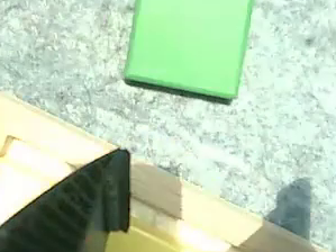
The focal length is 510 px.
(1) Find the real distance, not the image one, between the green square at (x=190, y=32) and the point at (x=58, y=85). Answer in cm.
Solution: 4.6cm
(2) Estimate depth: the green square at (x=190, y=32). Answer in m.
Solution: 0.150m
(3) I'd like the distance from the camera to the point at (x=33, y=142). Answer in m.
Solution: 0.158m
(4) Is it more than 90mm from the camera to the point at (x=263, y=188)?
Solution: Yes
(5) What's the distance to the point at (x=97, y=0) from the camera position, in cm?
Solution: 15.8cm
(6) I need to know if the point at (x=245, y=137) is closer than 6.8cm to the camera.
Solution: No
